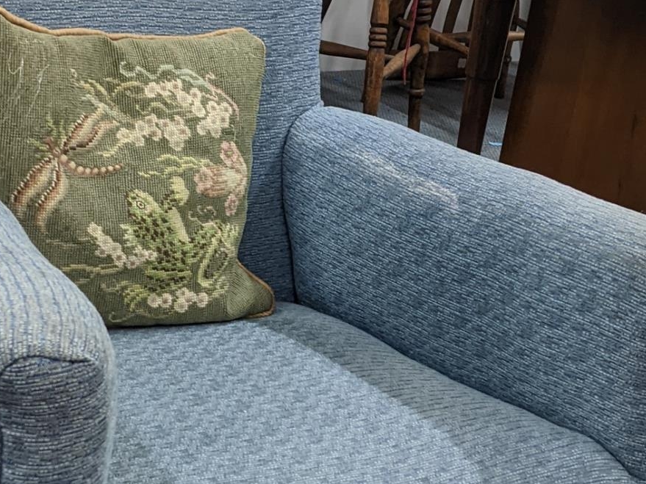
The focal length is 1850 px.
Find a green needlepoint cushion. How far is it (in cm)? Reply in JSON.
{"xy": [125, 159], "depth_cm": 189.0}
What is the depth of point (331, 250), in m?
2.10
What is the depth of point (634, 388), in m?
1.84
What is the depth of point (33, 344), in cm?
148.0
